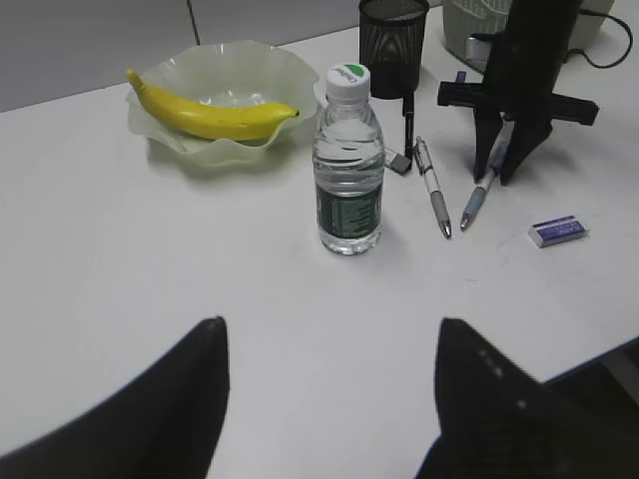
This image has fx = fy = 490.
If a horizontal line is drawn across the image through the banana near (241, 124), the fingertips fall below it.
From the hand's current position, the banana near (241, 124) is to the left.
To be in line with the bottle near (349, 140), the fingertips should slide 1.8 cm right.
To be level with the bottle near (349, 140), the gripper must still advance 26.0 cm.
